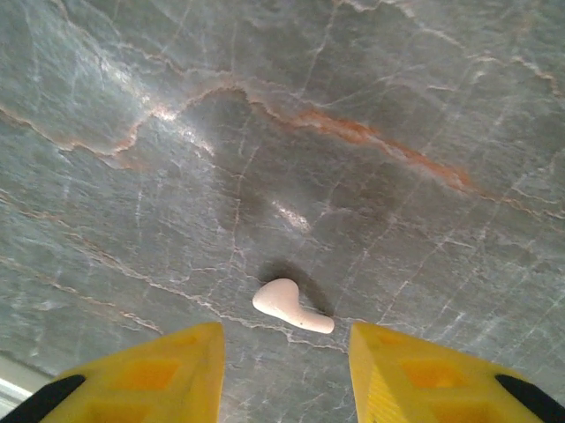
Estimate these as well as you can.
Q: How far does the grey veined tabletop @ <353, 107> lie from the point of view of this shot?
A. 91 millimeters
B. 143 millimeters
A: A
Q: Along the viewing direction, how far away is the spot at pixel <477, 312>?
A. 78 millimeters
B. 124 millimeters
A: B
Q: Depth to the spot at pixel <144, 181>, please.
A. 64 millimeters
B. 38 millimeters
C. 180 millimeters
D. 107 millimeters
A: D
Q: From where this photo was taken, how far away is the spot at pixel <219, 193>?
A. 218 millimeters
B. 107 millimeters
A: B
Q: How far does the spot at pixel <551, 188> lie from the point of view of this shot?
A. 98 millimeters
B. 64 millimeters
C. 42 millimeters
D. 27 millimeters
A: A
